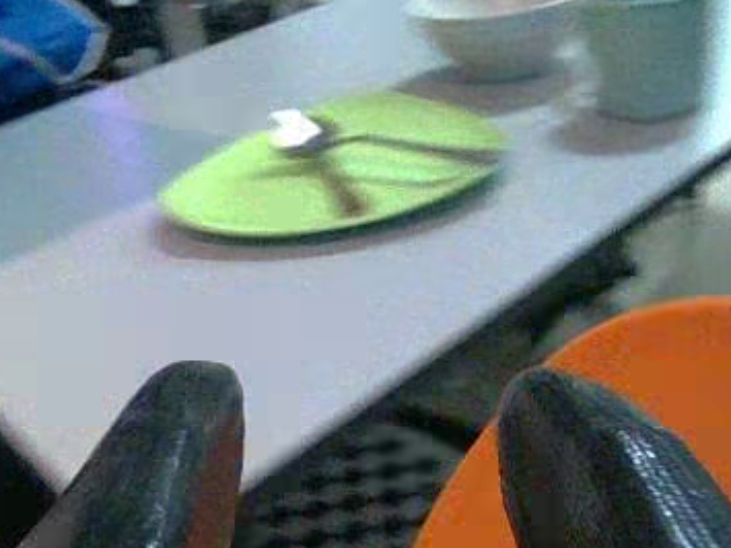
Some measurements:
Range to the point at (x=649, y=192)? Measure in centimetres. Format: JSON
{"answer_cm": 50.4}
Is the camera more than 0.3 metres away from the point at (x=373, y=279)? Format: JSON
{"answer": true}
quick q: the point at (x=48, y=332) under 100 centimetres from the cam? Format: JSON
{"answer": true}
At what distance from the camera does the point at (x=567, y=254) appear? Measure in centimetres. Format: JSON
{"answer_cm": 45.6}
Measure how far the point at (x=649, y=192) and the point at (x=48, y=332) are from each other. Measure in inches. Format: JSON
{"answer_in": 14.1}
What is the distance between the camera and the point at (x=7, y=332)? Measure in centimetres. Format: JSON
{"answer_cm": 48.2}
